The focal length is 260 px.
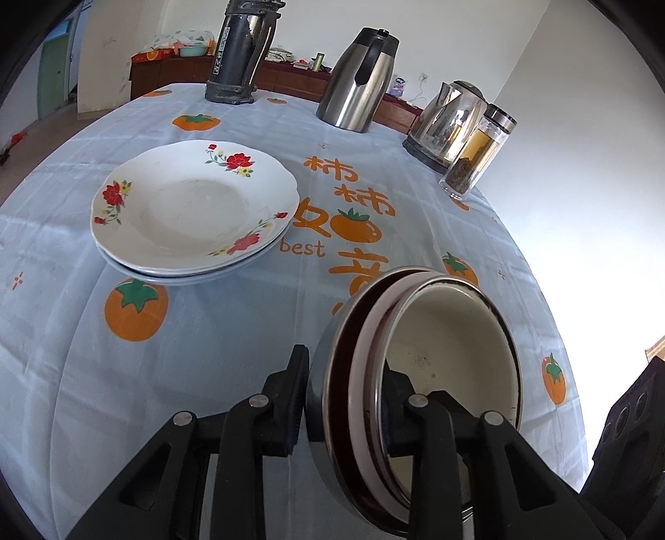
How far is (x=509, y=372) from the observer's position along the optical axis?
0.382ft

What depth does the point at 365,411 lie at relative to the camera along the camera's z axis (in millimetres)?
70

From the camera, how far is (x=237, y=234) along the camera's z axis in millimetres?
182

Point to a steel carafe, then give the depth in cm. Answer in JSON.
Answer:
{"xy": [358, 79], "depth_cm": 37.9}

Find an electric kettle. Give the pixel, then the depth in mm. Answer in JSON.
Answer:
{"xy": [447, 125], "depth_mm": 475}

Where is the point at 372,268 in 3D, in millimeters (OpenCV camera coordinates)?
(35, -17, 240)

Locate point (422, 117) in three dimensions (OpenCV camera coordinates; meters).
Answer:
(0.218, -0.419, 0.508)

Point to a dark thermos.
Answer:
[239,54]

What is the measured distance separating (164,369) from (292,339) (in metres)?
0.09

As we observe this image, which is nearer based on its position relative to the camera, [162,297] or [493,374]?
[493,374]

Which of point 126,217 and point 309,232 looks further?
point 309,232

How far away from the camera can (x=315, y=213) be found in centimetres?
26.4

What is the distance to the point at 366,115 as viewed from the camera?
18.88 inches

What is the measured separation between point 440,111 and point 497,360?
1.938ft

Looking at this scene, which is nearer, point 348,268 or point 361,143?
point 348,268

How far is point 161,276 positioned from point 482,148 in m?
0.53

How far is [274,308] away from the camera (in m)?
0.18

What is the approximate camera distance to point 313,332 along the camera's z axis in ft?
0.59

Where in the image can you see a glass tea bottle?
(478, 154)

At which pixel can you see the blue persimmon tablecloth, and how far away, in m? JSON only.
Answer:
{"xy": [208, 341], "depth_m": 0.149}

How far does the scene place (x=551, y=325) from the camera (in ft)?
1.09

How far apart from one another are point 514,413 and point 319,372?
0.12 meters
